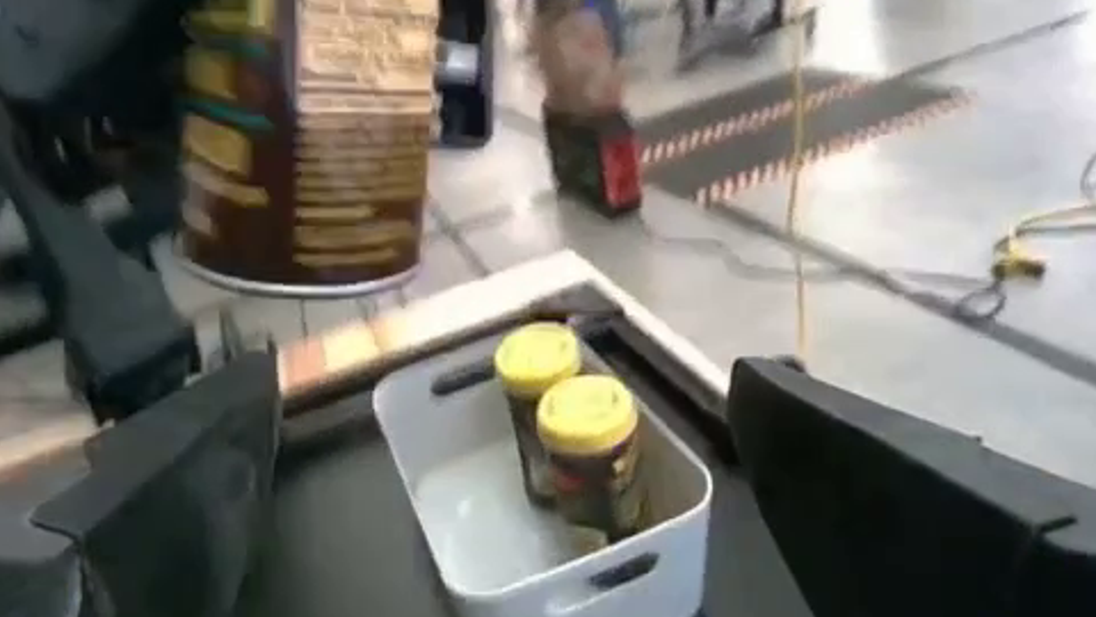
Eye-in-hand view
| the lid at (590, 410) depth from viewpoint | 37.4 cm |
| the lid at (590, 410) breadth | 4.9 cm |
